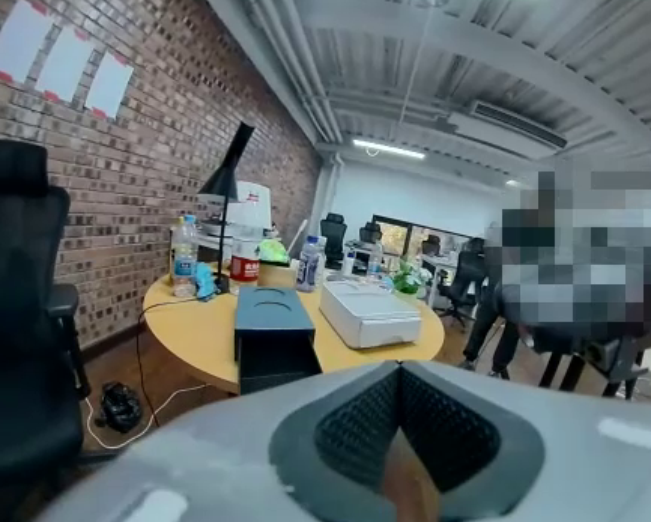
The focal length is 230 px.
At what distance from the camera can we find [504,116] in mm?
1553

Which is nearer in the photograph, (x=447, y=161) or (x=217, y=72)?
(x=217, y=72)

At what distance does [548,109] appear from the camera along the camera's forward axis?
1.338 meters

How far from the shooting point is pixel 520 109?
5.166 feet

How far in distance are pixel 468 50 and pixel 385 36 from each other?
856 millimetres

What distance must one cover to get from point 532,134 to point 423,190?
213.1 centimetres

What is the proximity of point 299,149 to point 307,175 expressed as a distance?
0.574 metres

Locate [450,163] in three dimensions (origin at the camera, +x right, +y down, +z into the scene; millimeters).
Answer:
(2073, -1692, 3248)

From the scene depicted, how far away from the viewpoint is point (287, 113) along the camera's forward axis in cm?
258.7

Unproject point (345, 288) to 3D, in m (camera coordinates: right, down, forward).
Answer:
(0.058, 0.084, 0.698)

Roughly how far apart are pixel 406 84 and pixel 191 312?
9.513ft

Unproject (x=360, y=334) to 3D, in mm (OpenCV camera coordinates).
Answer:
(72, 164, 491)

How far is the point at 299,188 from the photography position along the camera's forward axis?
12.013 feet

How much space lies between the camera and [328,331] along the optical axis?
58.9 centimetres

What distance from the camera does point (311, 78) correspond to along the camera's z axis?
6.726ft

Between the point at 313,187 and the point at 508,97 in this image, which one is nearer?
the point at 508,97

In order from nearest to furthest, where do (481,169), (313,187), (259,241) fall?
(259,241)
(481,169)
(313,187)

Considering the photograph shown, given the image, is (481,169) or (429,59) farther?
(481,169)

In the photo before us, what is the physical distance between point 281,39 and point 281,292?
6.834 feet

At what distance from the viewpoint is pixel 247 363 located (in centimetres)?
40.0

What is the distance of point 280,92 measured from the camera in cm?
215.9

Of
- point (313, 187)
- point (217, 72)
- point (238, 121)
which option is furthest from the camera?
point (313, 187)

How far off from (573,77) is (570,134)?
45.83 inches
